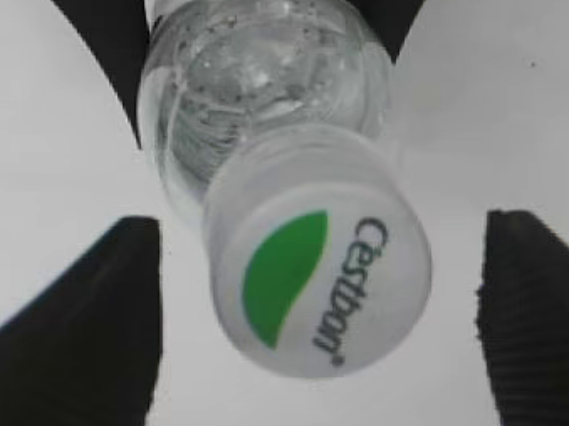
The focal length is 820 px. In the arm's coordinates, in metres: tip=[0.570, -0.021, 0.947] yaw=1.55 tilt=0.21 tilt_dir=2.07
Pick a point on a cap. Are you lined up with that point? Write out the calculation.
Cap: at (318, 275)
Spot straight below the gripper: (328, 277)
Error right in the image ≈ -0.003 m
Error up in the image ≈ 0.005 m
Image right, in the arm's axes = (cos(yaw), sin(yaw)) = (cos(1.55), sin(1.55)) = (0.021, 1.000)
Image up, in the arm's axes = (-sin(yaw), cos(yaw)) = (-1.000, 0.021)
Move = error right · image right + error up · image up = -0.003 · (0.021, 1.000) + 0.005 · (-1.000, 0.021) = (-0.005, -0.003) m
Target = tip + move = (0.570, -0.021) + (-0.005, -0.003) = (0.565, -0.024) m
Distance to move = √((-0.005)² + (-0.003)²) = 0.006 m
Lined up (within 0.02 m)? 0.006 < 0.02, so yes
